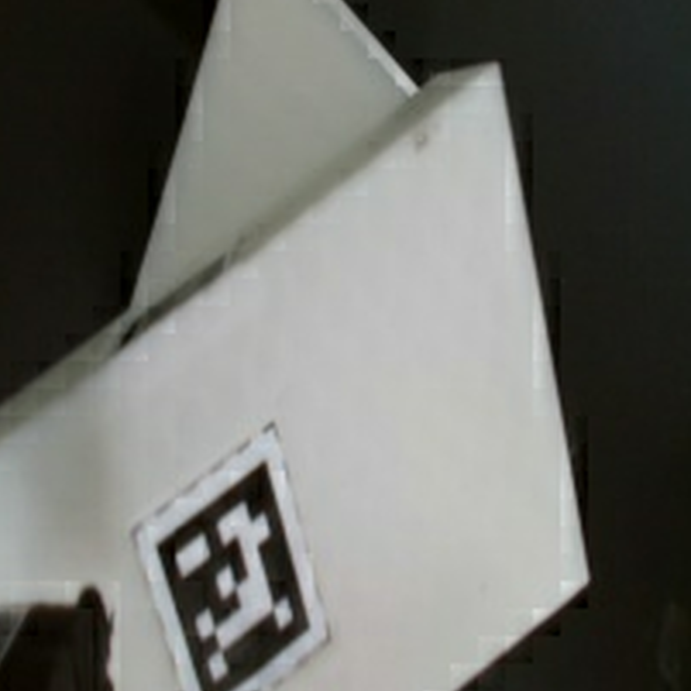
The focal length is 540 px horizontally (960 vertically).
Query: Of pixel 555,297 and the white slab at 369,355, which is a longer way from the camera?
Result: Pixel 555,297.
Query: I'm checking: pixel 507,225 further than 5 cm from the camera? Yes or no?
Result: Yes.
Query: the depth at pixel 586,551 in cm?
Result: About 30.3 cm.
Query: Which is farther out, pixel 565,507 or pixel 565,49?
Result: Pixel 565,49.
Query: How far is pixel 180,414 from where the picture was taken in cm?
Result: About 8.7 cm.
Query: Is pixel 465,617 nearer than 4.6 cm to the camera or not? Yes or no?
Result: No.
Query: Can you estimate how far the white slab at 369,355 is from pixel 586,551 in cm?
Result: About 25.7 cm.
